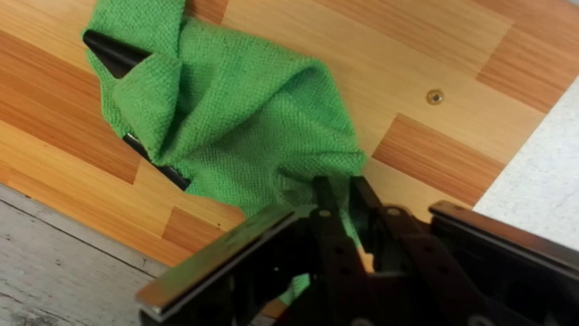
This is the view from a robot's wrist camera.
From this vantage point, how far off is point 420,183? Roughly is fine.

20 centimeters.

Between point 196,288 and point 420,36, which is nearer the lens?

Point 196,288, it seems.

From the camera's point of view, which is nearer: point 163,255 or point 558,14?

It looks like point 558,14 is nearer.

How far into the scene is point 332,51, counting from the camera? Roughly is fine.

Looks like 18 centimeters.

